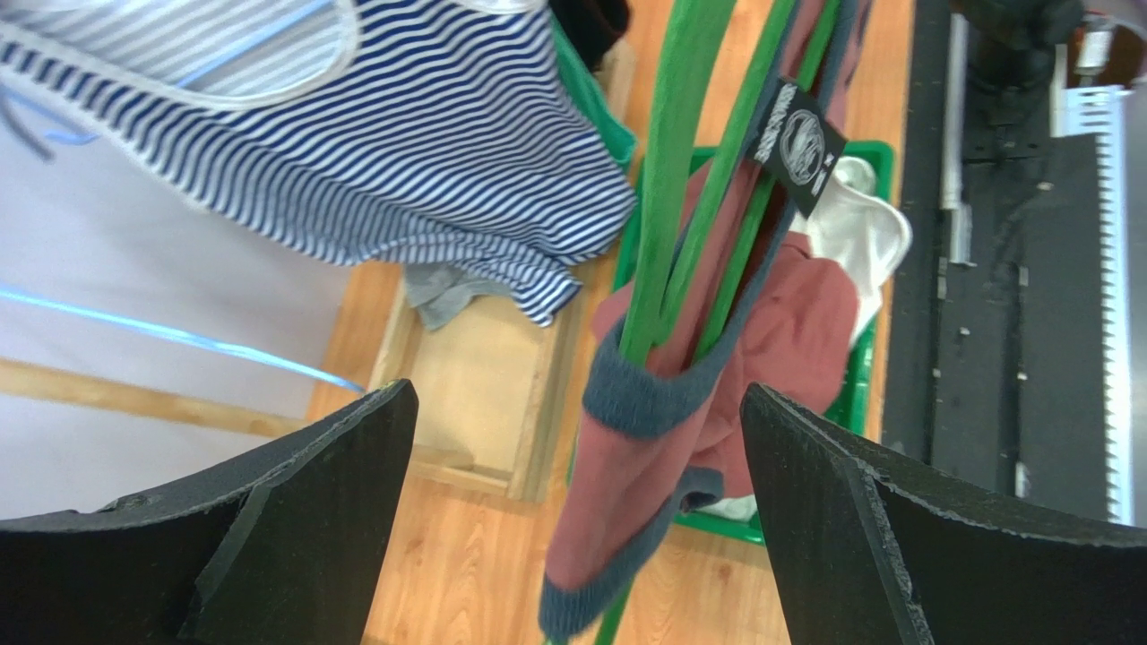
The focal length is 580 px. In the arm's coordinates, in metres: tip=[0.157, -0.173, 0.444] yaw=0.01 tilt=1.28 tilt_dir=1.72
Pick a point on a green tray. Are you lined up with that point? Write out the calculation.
Green tray: pixel (706, 522)
Spot straight below the gripper: (792, 511)
Gap right in the picture: about -0.063 m
Gap up in the picture: about -0.011 m
Picture right, in the arm's axes = (cos(yaw), sin(yaw)) = (cos(0.01), sin(0.01)) = (1.000, 0.010)
Picture up, in the arm's axes = (-sin(yaw), cos(yaw)) = (-0.010, 1.000)
Move = gap right * picture right + gap up * picture up = -0.063 * (1.000, 0.010) + (-0.011) * (-0.010, 1.000) = (-0.063, -0.012) m
Target = tip + move = (0.157, -0.173) + (-0.063, -0.012) = (0.094, -0.185) m
Length of the move = sqrt((-0.063)^2 + (-0.012)^2) = 0.064 m
Lined up (within 0.02 m)? 0.064 >= 0.02, so no
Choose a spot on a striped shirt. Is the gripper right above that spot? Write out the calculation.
Striped shirt: pixel (388, 140)
Spot straight below the gripper: (792, 511)
Gap right in the picture: about -0.252 m
Gap up in the picture: about 0.282 m
Picture right, in the arm's axes = (cos(yaw), sin(yaw)) = (cos(0.01), sin(0.01)) = (1.000, 0.010)
Picture up, in the arm's axes = (-sin(yaw), cos(yaw)) = (-0.010, 1.000)
Move = gap right * picture right + gap up * picture up = -0.252 * (1.000, 0.010) + 0.282 * (-0.010, 1.000) = (-0.255, 0.279) m
Target = tip + move = (0.157, -0.173) + (-0.255, 0.279) = (-0.098, 0.106) m
Length of the move = sqrt((-0.255)^2 + 0.279^2) = 0.378 m
Lined up (within 0.02 m)? 0.378 >= 0.02, so no
